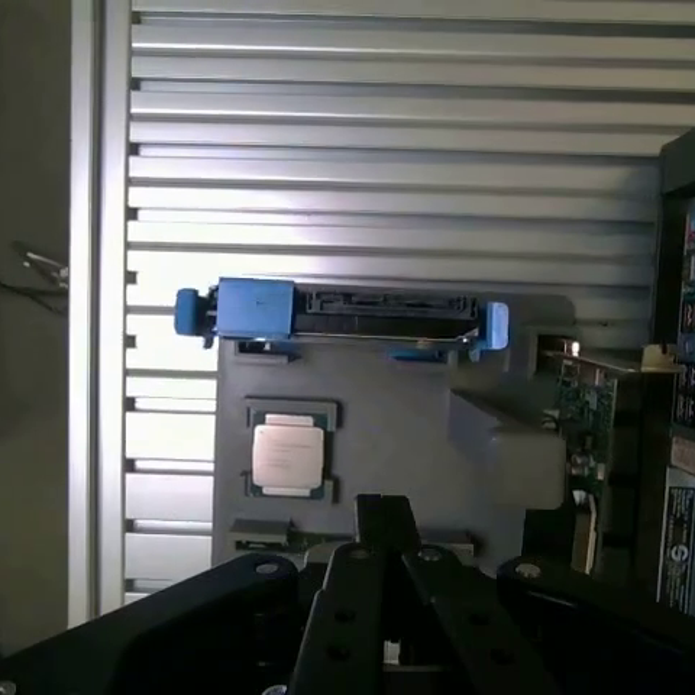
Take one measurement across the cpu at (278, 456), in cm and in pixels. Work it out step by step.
True size ~ 4.2 cm
Edges: (252, 456), (323, 456)
Apparent size = 323 - 252 = 71 px
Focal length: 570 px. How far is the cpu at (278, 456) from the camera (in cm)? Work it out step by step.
Depth = focal length * true size / apparent size = 570 * 4.2 / 71 = 33.7 cm
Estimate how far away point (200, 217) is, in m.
0.36
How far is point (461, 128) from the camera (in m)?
0.35
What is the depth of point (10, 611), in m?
1.23
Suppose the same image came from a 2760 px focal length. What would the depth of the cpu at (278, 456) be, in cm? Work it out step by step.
Depth = focal length * true size / apparent size = 2760 * 4.2 / 71 = 163.3 cm
